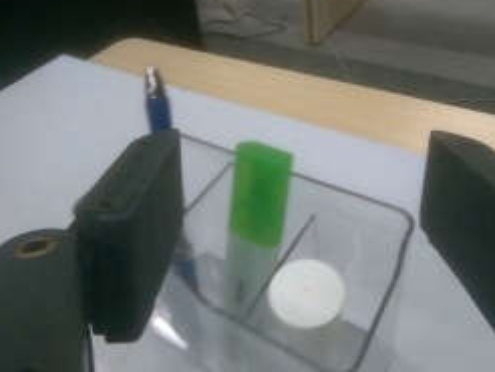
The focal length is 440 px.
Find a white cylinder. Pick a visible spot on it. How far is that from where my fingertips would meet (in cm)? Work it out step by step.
Where the fingertips would meet: pixel (297, 156), depth ~ 11.2 cm
White cylinder: pixel (306, 292), depth ~ 15.3 cm
Forward = object depth - fingertip depth = 15.3 - 11.2 = 4.1 cm
Right of the fingertips ~ 0.7 cm
Down from the fingertips ~ 5.0 cm
Total distance = sqrt(forward**2 + right**2 + down**2) = sqrt(4.1**2 + 0.7**2 + 5.0**2) = 6.5 cm
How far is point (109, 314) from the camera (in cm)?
6.9
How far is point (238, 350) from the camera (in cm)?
17.4
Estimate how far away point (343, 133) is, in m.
0.358
